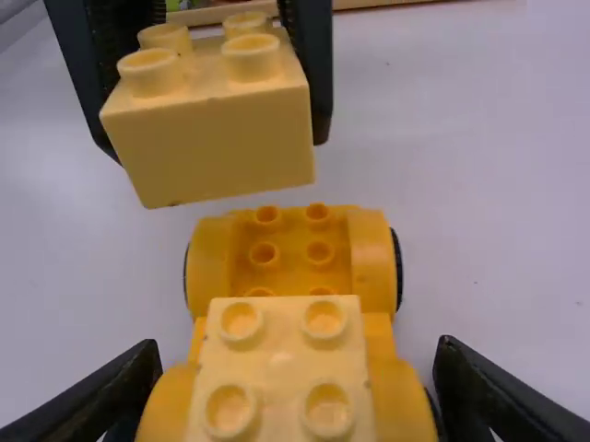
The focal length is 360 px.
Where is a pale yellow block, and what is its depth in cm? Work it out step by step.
Location: (283, 375)
Edge pixels: (199, 368), (367, 368)
Apparent size = 367 − 199 = 168 px
Real size ≈ 3.0 cm
Depth = focal length × real size ÷ apparent size = 360 × 3.0 ÷ 168 = 6.4 cm
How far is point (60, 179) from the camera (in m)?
0.18
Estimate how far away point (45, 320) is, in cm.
12.3
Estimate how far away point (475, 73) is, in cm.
22.6
